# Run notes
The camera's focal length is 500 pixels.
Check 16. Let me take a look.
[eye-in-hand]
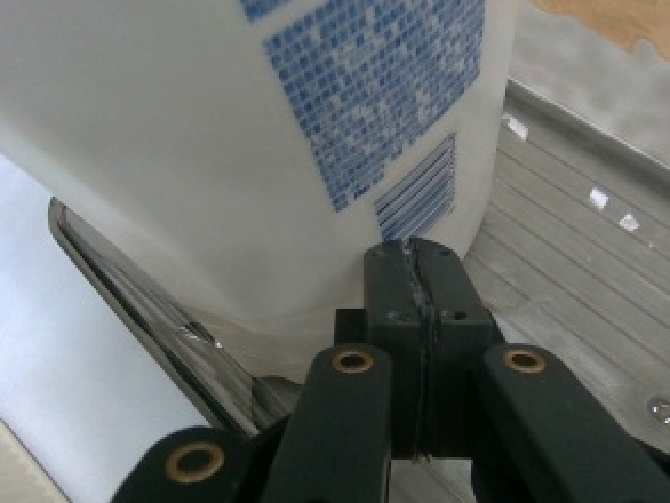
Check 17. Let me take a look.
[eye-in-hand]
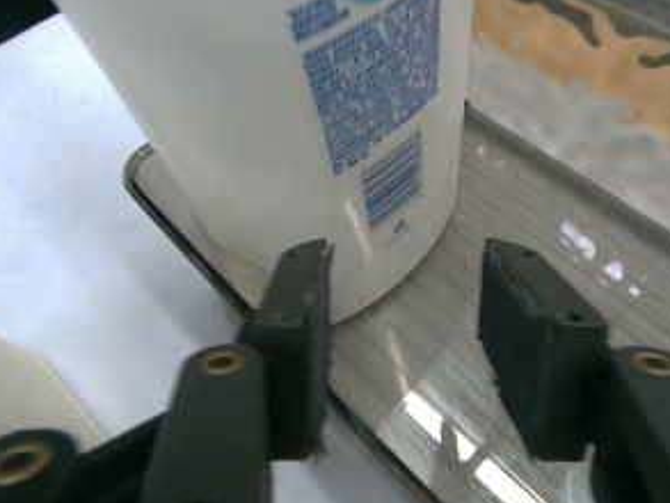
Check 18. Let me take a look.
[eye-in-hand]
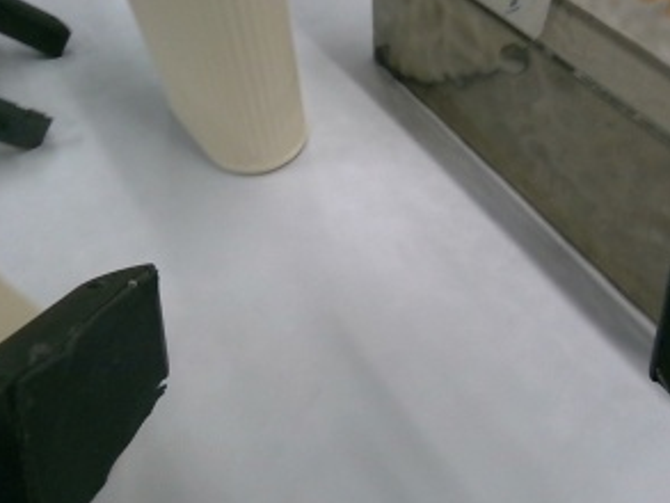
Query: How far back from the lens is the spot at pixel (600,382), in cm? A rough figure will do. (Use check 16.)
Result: 14
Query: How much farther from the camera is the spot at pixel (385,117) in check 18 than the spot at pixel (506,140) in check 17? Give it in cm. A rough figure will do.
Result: 5
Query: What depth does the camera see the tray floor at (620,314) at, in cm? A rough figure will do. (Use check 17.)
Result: 18
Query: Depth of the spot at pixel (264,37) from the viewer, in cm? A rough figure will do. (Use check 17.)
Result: 9
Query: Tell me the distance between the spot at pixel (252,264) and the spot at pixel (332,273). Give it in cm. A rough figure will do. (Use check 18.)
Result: 4
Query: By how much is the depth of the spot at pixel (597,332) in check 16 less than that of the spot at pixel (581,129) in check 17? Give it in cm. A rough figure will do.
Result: 5
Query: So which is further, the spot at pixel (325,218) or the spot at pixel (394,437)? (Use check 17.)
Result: spot at pixel (394,437)
